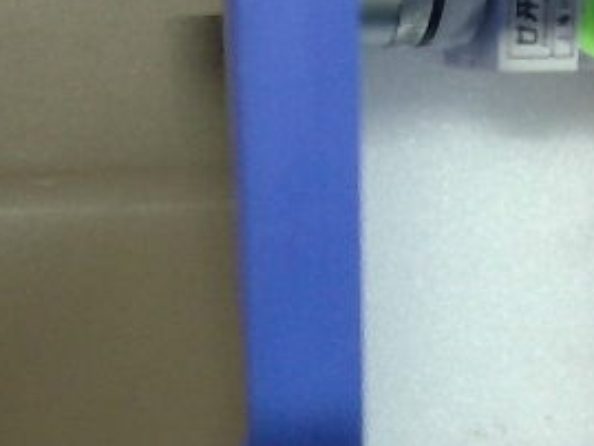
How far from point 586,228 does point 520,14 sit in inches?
2.92

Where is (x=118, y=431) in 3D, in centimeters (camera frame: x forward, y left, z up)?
(26.6, 4.7, -5.5)

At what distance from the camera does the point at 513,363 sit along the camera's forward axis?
255 millimetres

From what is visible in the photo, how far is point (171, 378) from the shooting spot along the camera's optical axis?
0.871 feet

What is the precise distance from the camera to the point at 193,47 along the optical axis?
255 millimetres

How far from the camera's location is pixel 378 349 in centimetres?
25.0

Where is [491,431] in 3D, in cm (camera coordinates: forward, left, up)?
(25.7, -4.8, -5.2)

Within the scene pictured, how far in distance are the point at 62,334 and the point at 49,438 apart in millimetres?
28

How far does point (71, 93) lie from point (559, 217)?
0.124m

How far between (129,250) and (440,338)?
8.1cm

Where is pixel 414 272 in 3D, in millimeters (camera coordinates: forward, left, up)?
(249, -28, -12)

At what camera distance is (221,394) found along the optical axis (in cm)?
26.6

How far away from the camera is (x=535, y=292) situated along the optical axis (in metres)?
0.254

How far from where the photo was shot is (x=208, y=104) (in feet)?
0.844

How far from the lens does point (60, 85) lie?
253mm

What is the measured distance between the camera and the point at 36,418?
0.863 feet
